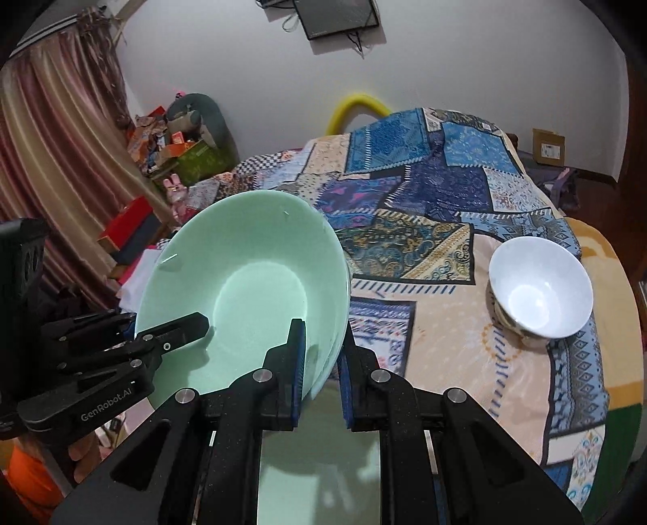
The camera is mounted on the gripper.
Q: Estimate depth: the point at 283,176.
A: 73 cm
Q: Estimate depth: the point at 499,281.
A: 23 cm
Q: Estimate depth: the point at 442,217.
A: 39 cm
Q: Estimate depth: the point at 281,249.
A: 16 cm
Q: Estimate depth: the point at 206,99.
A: 129 cm
